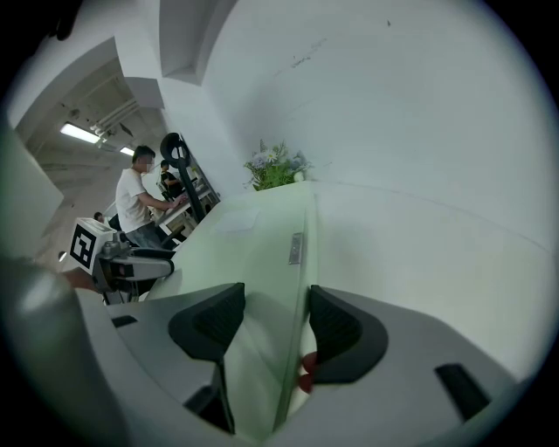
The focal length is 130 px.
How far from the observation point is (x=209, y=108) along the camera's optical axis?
0.49 meters

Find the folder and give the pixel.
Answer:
(253, 244)

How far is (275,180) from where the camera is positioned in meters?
0.32

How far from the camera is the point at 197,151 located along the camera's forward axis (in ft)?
1.81

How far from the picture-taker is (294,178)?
33.9 cm

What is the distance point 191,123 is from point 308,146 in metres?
0.61

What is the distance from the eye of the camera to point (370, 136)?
0.18 metres

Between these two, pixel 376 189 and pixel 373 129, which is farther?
pixel 376 189

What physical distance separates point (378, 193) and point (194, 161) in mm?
809

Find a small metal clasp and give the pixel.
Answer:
[296, 248]

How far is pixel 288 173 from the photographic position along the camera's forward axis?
32.6 centimetres

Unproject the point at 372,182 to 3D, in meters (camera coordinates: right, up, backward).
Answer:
(0.180, 0.075, -0.225)

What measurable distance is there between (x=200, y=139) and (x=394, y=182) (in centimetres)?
77.1

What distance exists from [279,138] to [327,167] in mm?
167

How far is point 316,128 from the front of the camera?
0.796ft

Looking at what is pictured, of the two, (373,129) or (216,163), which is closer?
(373,129)

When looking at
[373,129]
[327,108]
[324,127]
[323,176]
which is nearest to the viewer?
[373,129]

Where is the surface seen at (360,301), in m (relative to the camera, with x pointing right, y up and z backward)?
(0.045, -0.046, -0.062)

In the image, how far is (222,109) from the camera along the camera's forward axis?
44.5 centimetres
